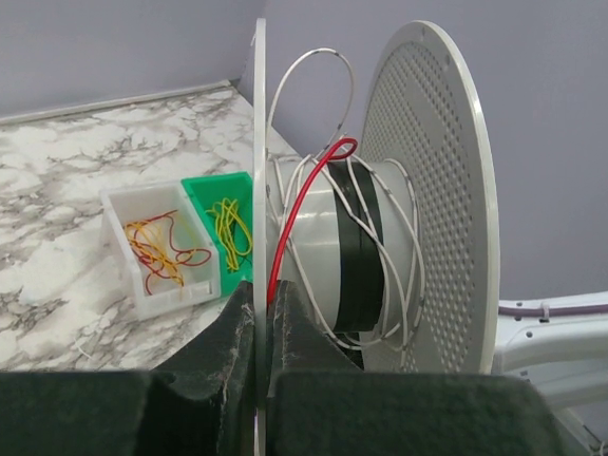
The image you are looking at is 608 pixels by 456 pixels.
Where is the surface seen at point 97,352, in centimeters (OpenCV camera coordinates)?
(-25.6, 15.4, 55.6)

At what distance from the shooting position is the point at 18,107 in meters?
0.740

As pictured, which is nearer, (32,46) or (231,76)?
(32,46)

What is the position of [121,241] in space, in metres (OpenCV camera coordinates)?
(-0.235, 0.017, 0.581)

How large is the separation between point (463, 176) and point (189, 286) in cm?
52.4

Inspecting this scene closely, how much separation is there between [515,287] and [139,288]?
2.076 feet

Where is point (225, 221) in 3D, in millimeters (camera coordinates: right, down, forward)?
(-129, -11, 749)

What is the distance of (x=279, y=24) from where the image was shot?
0.962 metres

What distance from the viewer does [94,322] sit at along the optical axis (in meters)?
0.577

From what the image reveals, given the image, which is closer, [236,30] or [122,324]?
[122,324]

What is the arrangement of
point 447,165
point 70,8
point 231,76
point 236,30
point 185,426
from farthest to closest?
point 231,76
point 236,30
point 70,8
point 447,165
point 185,426

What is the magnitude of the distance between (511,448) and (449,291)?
0.389ft

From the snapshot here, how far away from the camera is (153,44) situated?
83.9 cm

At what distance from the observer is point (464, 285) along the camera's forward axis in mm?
138

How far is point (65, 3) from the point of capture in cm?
66.9

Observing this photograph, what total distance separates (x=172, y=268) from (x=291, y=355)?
23.91 inches

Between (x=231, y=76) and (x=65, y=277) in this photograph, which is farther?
(x=231, y=76)

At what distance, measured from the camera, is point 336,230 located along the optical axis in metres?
0.179

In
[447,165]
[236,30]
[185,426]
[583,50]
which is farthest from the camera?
[236,30]

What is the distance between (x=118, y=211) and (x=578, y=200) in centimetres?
68.8

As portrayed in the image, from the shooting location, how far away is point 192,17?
0.857m

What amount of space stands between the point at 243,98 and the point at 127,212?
1.567 feet

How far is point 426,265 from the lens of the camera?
16.1cm
